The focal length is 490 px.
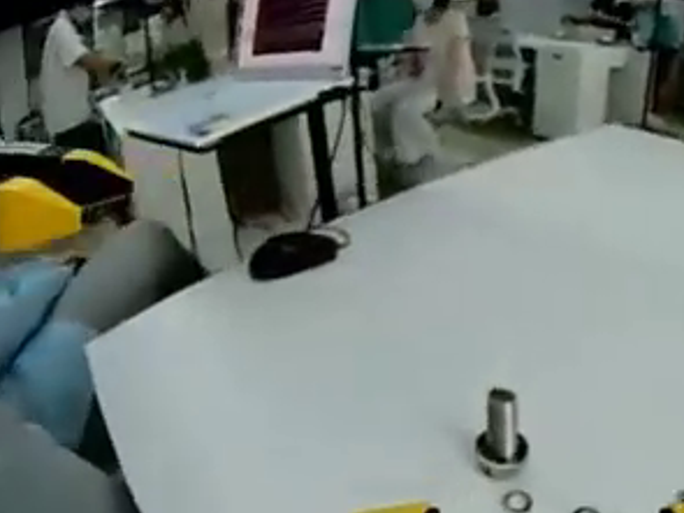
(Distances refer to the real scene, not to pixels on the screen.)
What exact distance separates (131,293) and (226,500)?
54.0 centimetres

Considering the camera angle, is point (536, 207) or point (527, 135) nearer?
point (536, 207)

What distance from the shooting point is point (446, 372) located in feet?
1.27

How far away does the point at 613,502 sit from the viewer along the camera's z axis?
0.24 m

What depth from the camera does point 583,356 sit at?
1.212 feet

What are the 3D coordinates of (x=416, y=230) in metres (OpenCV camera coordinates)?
(0.095, -0.033, 0.629)

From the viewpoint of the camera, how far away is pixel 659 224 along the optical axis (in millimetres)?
557

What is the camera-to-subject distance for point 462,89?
2.41 meters

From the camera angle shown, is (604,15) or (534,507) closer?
(534,507)

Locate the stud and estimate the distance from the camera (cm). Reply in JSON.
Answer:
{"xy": [501, 428], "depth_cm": 27.2}

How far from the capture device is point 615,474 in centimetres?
26.2

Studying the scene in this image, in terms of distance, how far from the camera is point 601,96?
316.3 cm

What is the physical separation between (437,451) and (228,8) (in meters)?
5.17

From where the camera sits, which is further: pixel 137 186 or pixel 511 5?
pixel 511 5

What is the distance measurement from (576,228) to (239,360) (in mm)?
434

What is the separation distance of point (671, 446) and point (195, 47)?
3.13 m

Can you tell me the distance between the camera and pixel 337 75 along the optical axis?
68.5cm

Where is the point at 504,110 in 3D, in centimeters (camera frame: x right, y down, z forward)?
(125.3, -121.1, 373.3)
